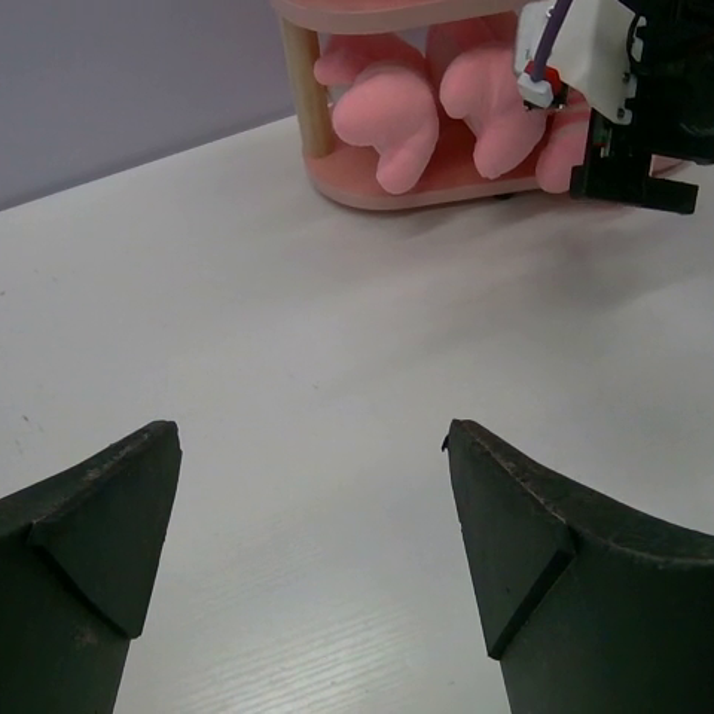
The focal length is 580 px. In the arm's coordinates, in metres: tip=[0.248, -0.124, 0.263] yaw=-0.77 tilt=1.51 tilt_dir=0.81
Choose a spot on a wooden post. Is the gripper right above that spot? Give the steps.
Wooden post: at (299, 40)
Going straight down, the gripper lands at: (387, 631)
Gap right in the picture ≈ -0.035 m
Gap up in the picture ≈ 0.414 m
Picture right, in the arm's axes = (cos(yaw), sin(yaw)) = (cos(-0.77), sin(-0.77)) = (0.718, -0.696)
Picture up, in the arm's axes = (-sin(yaw), cos(yaw)) = (0.696, 0.718)
Move = gap right · picture right + gap up · picture up = -0.035 · (0.718, -0.696) + 0.414 · (0.696, 0.718) = (0.263, 0.322) m
Target = tip + move = (0.248, -0.124) + (0.263, 0.322) = (0.511, 0.198) m
Length of the move = √(0.263² + 0.322²) = 0.416 m
Lined up (within 0.02 m)? 0.416 ≥ 0.02, so no
